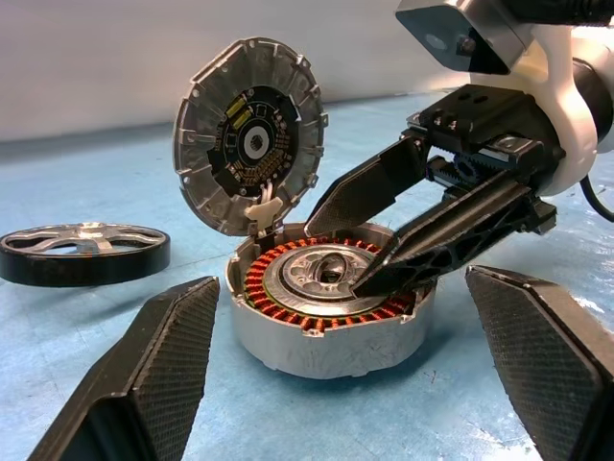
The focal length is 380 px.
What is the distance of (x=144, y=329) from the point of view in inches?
2.83

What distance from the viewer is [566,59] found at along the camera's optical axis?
0.461 ft

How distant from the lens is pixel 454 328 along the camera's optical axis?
178mm

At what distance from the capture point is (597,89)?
0.536ft

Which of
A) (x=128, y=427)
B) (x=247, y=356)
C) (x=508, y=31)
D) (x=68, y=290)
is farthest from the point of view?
(x=68, y=290)

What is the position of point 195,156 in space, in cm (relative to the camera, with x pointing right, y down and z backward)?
(-4.7, -3.3, -16.1)

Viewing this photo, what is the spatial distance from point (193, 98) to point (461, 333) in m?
0.156

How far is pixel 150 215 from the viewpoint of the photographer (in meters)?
0.301

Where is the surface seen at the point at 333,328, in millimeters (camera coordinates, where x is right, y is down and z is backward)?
(9, 34, -134)

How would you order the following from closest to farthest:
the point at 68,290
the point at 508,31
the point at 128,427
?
the point at 128,427 < the point at 508,31 < the point at 68,290

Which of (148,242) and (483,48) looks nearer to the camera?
(483,48)

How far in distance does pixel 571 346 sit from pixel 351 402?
96 mm

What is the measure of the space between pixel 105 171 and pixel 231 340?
0.300m

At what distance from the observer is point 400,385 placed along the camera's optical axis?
15.1 centimetres

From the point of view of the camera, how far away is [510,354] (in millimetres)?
85

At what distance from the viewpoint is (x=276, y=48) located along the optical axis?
0.173 meters

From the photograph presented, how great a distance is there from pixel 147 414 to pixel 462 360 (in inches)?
5.42

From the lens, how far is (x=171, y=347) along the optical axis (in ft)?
0.240

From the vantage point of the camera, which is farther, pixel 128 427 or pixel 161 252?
pixel 161 252

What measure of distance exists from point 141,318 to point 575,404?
3.14 inches

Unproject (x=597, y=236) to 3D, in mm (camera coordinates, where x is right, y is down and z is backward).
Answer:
(203, 3, -263)

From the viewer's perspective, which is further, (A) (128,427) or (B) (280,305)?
(B) (280,305)

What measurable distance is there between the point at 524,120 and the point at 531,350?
0.352 feet
